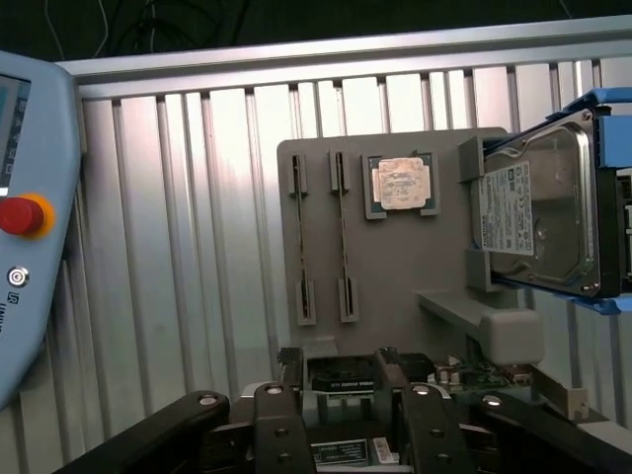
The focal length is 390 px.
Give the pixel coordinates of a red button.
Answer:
(20, 213)

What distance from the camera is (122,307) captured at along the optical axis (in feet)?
1.15

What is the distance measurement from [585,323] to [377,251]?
0.687 feet

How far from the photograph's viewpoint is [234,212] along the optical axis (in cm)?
35.0

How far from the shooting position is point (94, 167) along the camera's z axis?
347mm

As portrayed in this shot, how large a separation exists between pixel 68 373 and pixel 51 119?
22.2 cm

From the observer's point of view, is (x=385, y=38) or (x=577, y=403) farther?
(x=385, y=38)

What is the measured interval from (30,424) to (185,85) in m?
0.34

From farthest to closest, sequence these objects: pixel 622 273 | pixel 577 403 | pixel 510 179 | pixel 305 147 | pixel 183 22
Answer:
pixel 183 22, pixel 305 147, pixel 510 179, pixel 577 403, pixel 622 273

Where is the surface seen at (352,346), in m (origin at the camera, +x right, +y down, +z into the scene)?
(0.033, 0.092, 0.344)

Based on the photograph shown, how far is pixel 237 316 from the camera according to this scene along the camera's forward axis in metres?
0.35

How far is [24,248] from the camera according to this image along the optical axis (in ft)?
1.01

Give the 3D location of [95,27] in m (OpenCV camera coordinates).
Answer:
(-0.665, -0.651, 1.164)

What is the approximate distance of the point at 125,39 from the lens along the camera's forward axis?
116.0 cm

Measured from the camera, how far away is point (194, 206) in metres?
0.35

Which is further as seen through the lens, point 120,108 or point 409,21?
point 409,21

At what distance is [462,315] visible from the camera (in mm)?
257

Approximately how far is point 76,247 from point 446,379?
0.33m
